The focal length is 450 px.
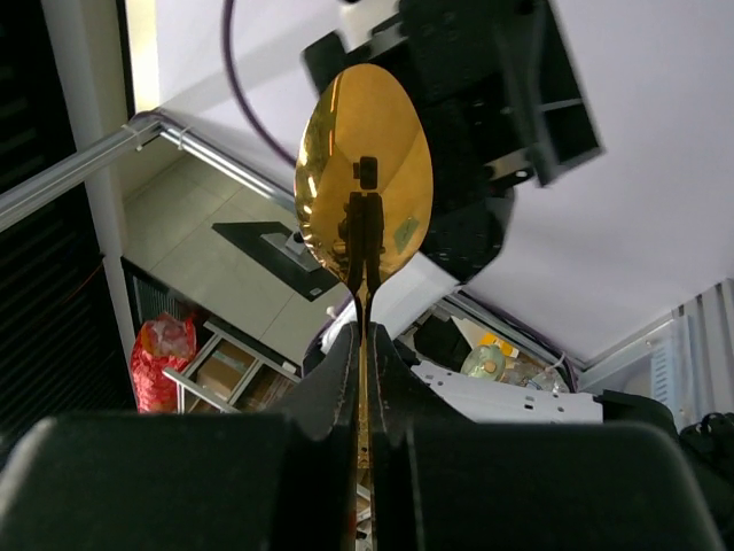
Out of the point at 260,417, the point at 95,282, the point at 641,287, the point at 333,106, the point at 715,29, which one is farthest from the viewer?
the point at 95,282

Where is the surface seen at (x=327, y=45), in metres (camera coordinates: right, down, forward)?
(-0.020, -0.115, 0.217)

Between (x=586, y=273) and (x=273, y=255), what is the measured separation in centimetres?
53.2

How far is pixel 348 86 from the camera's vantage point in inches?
4.57

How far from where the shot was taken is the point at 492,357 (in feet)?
2.65

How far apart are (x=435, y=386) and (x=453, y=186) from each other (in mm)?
295

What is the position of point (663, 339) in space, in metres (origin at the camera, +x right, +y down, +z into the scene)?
(0.434, 0.085, 0.652)

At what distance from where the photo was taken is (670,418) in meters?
0.42

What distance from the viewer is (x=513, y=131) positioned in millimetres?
218

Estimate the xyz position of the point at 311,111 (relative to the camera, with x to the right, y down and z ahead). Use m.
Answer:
(-0.092, -0.273, 0.719)

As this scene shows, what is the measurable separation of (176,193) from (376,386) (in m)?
3.84

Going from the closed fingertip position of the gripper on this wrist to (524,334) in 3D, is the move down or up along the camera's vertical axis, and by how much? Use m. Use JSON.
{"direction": "down", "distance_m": 0.078}

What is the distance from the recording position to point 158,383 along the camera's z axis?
2.99 m

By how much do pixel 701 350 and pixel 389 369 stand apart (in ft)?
2.08

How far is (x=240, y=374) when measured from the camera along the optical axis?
297.0cm

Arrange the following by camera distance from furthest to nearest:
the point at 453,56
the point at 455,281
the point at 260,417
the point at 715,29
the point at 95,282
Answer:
the point at 95,282
the point at 715,29
the point at 455,281
the point at 453,56
the point at 260,417

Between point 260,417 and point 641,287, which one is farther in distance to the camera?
point 641,287

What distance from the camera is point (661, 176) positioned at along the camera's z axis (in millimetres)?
551

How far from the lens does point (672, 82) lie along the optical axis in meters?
0.48

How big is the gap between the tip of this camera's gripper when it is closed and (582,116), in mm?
131

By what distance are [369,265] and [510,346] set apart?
2.493 feet

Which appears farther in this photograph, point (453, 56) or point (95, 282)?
point (95, 282)

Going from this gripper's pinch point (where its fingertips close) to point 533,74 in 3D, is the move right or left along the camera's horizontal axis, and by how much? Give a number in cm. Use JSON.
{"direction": "right", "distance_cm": 6.0}

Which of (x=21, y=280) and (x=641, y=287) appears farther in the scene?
(x=21, y=280)

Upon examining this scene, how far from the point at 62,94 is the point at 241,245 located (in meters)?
2.00

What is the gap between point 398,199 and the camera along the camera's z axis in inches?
4.80

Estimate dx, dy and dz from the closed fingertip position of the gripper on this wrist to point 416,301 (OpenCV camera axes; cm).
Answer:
(4.2, -0.1, 23.1)
